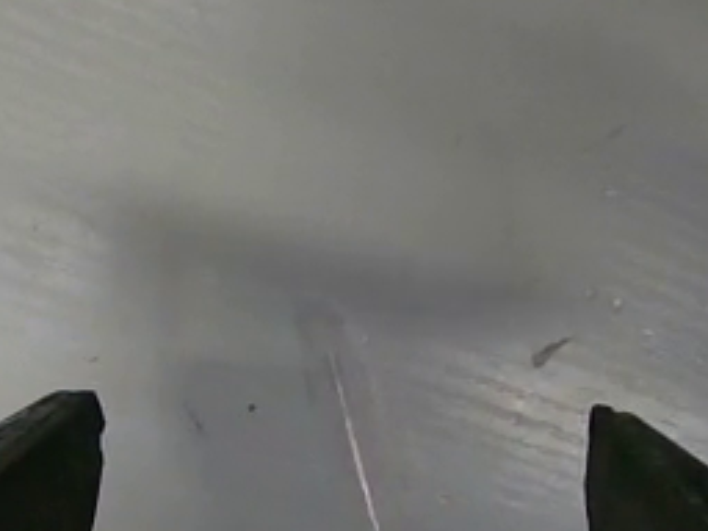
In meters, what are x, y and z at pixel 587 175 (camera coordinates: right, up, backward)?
(0.035, 0.014, -0.165)

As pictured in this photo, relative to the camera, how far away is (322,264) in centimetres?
16.9

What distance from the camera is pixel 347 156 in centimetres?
16.4

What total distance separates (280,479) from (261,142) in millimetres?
57

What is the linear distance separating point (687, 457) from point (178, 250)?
0.279 ft

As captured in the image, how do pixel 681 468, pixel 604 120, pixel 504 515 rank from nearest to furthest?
pixel 681 468 < pixel 604 120 < pixel 504 515

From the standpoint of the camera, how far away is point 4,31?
15.8 centimetres

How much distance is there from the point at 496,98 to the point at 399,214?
23 millimetres

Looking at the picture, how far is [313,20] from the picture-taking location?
0.16 m

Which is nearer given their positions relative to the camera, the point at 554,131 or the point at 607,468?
the point at 607,468

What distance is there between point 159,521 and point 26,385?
3.2cm

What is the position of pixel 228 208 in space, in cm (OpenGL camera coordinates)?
(-1.9, 0.9, -16.7)

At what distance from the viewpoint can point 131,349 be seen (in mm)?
174

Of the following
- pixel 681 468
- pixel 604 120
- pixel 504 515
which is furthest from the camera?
pixel 504 515

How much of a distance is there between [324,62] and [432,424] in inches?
2.41

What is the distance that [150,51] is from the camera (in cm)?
15.9

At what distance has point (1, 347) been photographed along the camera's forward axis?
17.4 centimetres

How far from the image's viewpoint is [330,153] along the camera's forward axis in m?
0.16

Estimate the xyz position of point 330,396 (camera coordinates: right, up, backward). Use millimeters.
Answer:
(-4, -21, -177)

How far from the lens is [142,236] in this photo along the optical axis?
16.8 cm

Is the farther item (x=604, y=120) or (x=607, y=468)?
(x=604, y=120)
